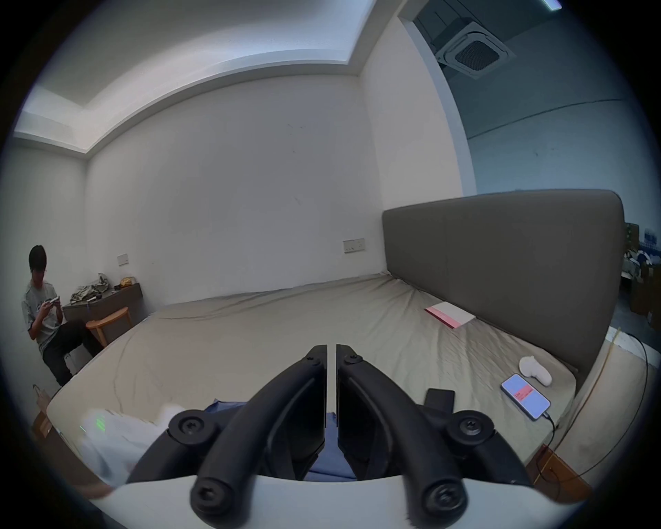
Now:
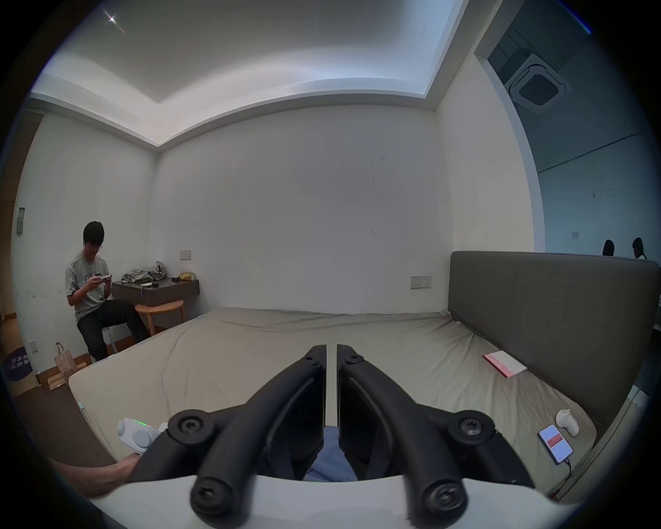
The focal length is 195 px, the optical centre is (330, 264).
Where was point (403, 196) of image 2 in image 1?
[326, 162]
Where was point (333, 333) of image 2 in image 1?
[273, 309]
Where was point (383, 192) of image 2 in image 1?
[305, 160]
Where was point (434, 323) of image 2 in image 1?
[373, 284]
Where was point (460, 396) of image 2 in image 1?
[401, 353]
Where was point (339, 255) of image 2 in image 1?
[267, 230]
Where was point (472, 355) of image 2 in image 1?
[413, 310]
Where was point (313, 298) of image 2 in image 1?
[248, 278]
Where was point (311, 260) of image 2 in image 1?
[240, 239]
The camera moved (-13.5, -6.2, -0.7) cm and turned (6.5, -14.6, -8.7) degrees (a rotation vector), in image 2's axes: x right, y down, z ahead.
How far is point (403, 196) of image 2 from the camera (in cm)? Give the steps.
Match in image 1: (326, 162)
Lens distortion: too large to triangulate
Estimated depth ≈ 139.3 cm
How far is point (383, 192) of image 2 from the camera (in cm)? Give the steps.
Match in image 1: (305, 160)
Lens distortion: too large to triangulate
Estimated depth ≈ 140.8 cm
